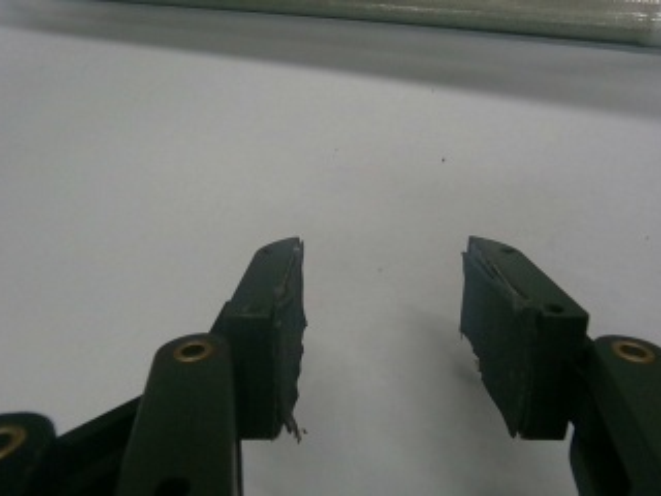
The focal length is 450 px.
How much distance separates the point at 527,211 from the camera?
140 millimetres

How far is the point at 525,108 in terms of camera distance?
16.6 centimetres

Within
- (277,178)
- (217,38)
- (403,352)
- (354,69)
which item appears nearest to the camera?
(403,352)

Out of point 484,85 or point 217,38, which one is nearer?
point 484,85

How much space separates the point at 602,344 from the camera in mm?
66

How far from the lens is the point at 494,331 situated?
0.08 meters

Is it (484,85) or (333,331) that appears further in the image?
(484,85)

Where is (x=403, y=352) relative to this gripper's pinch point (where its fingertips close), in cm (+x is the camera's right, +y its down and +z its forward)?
(0.7, 2.2, 1.1)

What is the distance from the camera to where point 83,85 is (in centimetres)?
24.8

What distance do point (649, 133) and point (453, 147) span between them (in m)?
0.07

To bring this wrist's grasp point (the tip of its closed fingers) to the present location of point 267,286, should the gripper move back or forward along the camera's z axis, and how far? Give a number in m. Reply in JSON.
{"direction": "back", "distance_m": 0.032}

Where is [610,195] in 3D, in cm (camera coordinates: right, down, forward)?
(8.8, -1.7, 13.7)

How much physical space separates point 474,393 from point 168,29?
261 millimetres

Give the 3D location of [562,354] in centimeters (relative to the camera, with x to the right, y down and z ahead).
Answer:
(3.6, 1.7, 6.9)

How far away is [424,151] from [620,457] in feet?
0.41

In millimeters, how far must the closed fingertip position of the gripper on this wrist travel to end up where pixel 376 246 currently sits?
34

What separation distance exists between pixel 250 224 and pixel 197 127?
2.70 inches

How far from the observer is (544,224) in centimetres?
13.6

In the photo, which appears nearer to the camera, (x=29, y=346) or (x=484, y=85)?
(x=29, y=346)

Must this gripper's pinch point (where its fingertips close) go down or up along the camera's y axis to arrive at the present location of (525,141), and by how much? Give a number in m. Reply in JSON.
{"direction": "up", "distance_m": 0.044}

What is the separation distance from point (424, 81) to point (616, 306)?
0.12 meters

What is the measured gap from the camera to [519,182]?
0.15 m

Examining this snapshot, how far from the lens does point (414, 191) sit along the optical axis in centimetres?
15.5

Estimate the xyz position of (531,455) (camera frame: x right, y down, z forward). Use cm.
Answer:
(4.7, 4.8, 10.2)

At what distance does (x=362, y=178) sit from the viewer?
16.3 centimetres

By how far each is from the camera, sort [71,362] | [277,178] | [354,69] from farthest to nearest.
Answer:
[354,69], [277,178], [71,362]
